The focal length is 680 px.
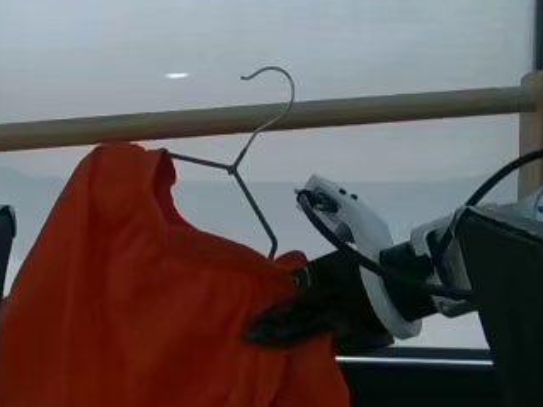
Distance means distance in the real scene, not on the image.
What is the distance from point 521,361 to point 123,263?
1.406 feet

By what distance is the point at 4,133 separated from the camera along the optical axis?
69.1cm

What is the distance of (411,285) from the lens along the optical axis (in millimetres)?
424

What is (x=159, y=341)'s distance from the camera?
1.583 feet

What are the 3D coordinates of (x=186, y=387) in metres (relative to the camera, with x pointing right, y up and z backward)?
(-0.061, -0.131, -0.483)

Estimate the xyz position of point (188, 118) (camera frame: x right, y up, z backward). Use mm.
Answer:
(-79, 82, -641)

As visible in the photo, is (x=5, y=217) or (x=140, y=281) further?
(x=140, y=281)

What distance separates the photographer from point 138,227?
0.495m

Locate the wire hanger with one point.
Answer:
[234, 169]

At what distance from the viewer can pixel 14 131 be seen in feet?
2.265

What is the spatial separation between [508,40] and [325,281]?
78.5 centimetres

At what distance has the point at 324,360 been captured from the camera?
0.471 m

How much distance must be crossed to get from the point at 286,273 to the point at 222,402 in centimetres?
10.0

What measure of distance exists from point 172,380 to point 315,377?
0.329 feet

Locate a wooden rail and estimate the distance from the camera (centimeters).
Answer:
(138, 126), 65.1 centimeters

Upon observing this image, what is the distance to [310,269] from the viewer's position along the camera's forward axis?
1.519 feet

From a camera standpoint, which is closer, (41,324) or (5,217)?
(5,217)

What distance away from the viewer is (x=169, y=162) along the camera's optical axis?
0.508 meters
